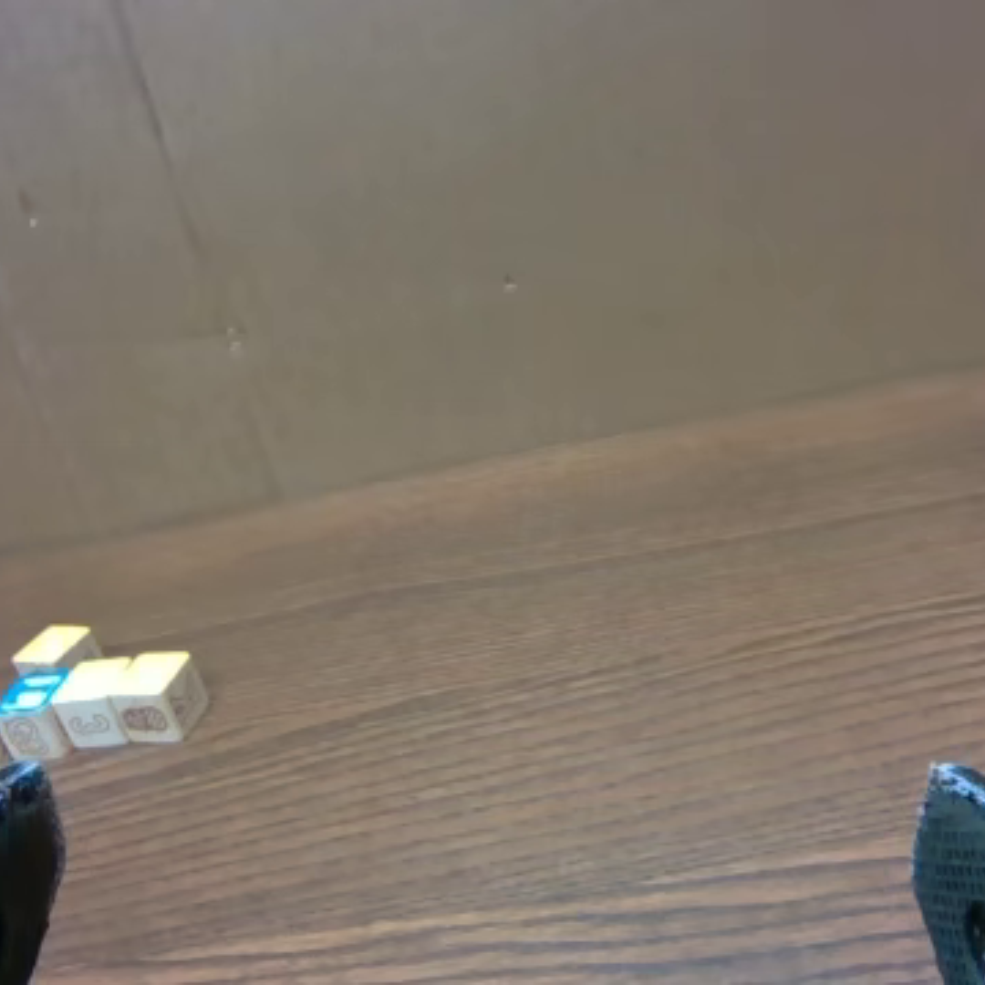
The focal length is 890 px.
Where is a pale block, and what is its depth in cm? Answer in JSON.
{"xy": [157, 696], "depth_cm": 40.9}
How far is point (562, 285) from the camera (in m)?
0.585
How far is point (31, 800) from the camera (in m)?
0.090
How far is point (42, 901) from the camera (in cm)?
9.2
